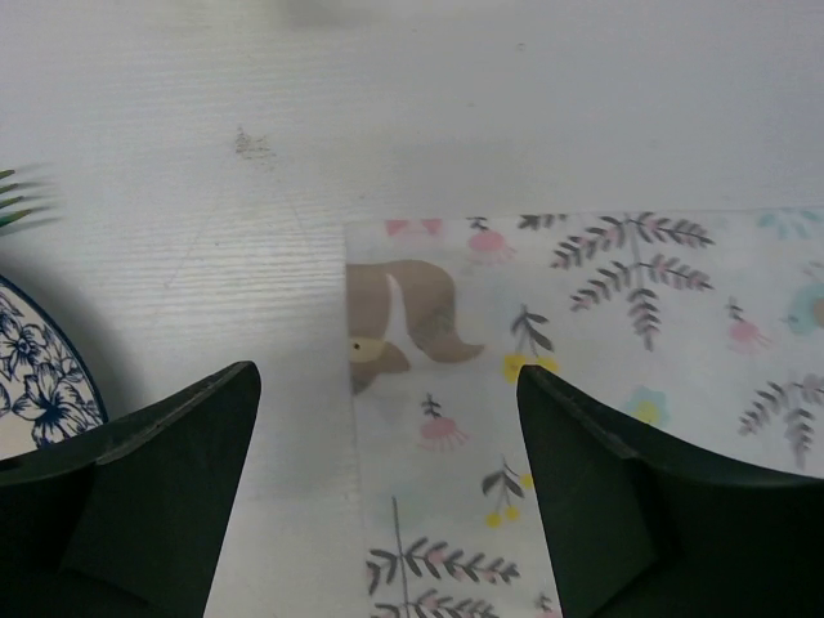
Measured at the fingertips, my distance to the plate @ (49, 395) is 16.0 cm.
